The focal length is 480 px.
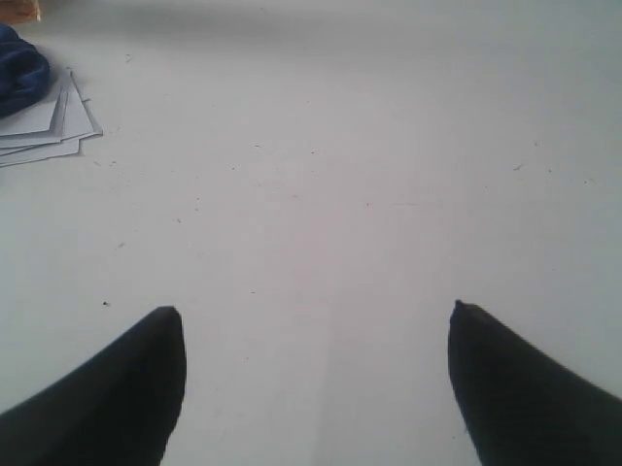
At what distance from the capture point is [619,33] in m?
0.550

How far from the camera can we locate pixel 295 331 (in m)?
0.249

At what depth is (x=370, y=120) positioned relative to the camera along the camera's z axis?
40.2 cm

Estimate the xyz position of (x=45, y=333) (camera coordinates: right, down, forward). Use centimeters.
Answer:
(-13.1, 6.1, 24.0)

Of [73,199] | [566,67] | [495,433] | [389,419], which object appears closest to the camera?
[495,433]

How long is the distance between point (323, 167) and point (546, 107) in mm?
226

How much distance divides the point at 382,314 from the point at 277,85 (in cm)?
25.3

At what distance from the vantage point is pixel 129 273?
0.270m

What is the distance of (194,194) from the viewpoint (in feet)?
1.055

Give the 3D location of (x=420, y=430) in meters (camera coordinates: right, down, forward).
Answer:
(0.049, 0.098, 0.215)

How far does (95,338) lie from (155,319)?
15.6 cm

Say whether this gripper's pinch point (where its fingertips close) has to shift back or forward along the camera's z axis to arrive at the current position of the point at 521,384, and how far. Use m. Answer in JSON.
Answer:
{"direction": "back", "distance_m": 0.036}

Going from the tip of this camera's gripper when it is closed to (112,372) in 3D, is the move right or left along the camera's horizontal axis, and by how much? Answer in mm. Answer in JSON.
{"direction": "left", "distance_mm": 37}

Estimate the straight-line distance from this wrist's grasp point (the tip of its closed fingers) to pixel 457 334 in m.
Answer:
0.034

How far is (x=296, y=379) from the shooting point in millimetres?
230

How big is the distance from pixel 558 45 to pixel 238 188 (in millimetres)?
410

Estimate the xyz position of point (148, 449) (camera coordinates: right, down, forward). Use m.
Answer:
(-0.032, 0.048, 0.097)

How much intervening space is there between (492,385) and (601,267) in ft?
0.804

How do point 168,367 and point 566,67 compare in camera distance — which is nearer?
point 168,367

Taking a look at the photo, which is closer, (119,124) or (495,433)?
(495,433)

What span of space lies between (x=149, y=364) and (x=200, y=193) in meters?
0.234

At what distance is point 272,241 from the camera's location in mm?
294

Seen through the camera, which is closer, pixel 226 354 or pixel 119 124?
pixel 226 354

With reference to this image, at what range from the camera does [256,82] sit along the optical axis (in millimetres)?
438

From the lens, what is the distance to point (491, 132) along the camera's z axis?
39.9 centimetres

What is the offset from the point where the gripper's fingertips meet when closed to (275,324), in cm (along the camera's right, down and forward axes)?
(-1.9, 2.8, 13.1)

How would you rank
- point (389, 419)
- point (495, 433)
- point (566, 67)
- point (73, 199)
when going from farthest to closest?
point (566, 67) → point (73, 199) → point (389, 419) → point (495, 433)
